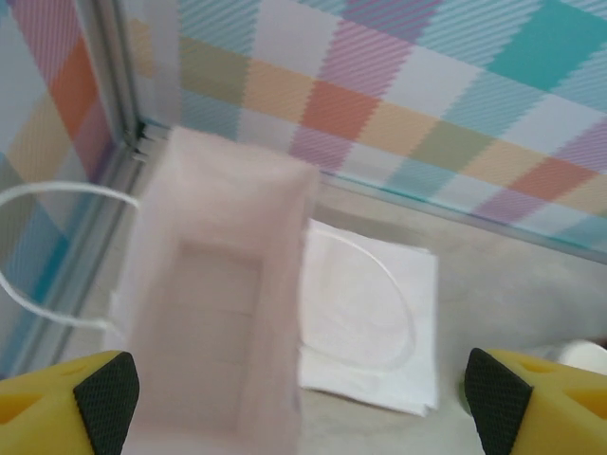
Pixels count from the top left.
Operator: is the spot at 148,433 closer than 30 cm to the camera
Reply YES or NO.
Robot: NO
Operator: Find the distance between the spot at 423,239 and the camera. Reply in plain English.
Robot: It's 61.6 cm away.
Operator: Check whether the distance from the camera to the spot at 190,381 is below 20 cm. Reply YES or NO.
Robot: NO
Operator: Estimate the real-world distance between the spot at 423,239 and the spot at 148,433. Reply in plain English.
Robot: Roughly 47.6 cm.
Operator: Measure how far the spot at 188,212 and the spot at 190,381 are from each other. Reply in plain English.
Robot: Roughly 21.0 cm in a straight line.
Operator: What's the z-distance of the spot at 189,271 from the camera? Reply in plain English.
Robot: Maybe 49.5 cm.
